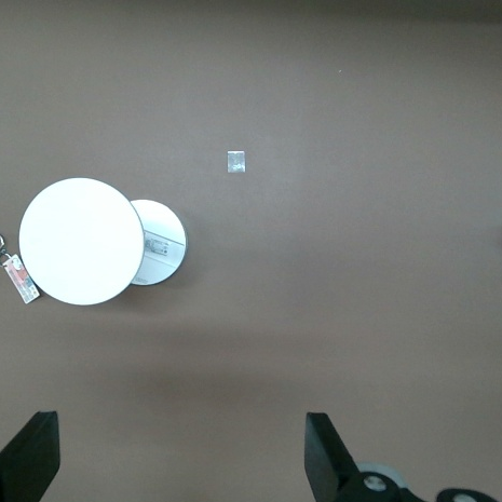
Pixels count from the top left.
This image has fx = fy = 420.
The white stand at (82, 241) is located twenty-six centimetres from the end effector's fingertips.
